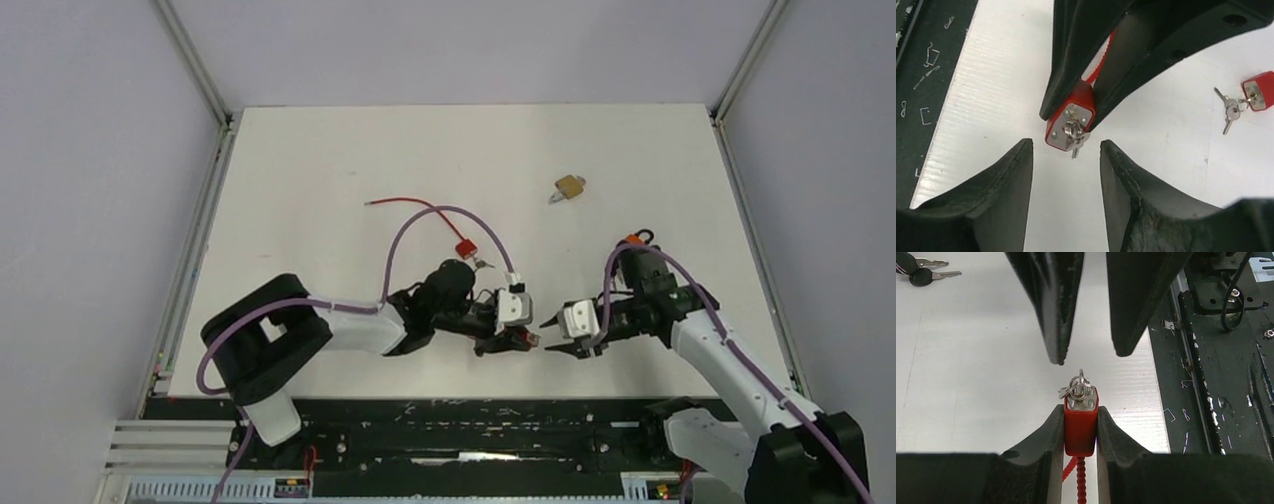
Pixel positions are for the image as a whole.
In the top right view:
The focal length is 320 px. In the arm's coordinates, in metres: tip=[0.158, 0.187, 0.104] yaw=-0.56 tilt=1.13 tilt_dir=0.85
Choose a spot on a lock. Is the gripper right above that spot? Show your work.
Lock: pixel (1069, 121)
Going straight down, the gripper lands at: (1051, 152)
Gap right in the image ≈ 0.007 m
Gap up in the image ≈ 0.016 m
Image right, in the arm's axes = (cos(yaw), sin(yaw)) = (cos(-0.56), sin(-0.56)) = (0.847, -0.531)
Image up, in the arm's axes = (-sin(yaw), cos(yaw)) = (0.531, 0.847)
Move = gap right × image right + gap up × image up = 0.007 × (0.847, -0.531) + 0.016 × (0.531, 0.847) = (0.014, 0.010) m
Target = tip + move = (0.158, 0.187) + (0.014, 0.010) = (0.172, 0.197) m
Length of the move = √(0.014² + 0.010²) = 0.017 m
Lined up (within 0.02 m)? 0.017 < 0.02, so yes
